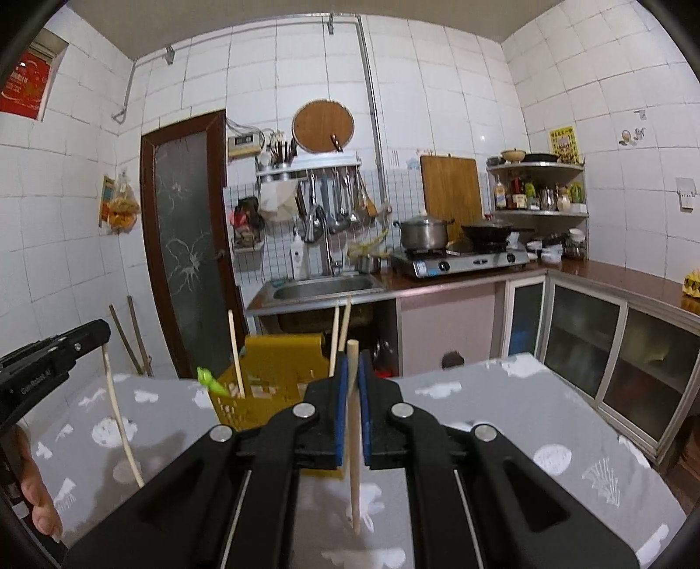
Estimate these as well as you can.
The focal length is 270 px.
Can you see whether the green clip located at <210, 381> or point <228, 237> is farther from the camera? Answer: Point <228, 237>
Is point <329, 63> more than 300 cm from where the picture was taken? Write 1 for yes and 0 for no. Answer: 0
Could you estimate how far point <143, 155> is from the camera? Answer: Roughly 123 cm
